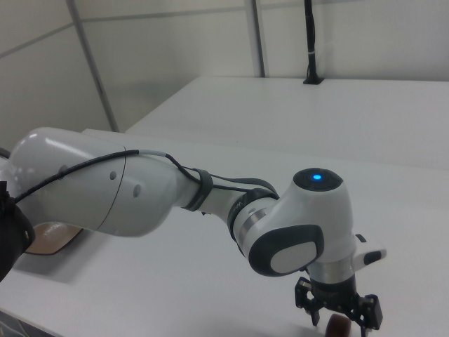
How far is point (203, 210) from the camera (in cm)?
67.4
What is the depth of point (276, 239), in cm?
58.9
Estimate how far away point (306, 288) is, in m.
0.77
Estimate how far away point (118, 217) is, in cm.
48.7
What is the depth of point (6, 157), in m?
0.54
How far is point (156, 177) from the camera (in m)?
0.51
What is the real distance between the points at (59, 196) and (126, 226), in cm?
8.3
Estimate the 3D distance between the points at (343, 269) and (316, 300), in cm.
15.0
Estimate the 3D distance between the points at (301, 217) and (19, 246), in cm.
35.7
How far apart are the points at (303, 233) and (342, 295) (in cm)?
17.5
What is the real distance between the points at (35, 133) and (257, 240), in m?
0.32
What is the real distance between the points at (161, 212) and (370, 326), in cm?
45.0
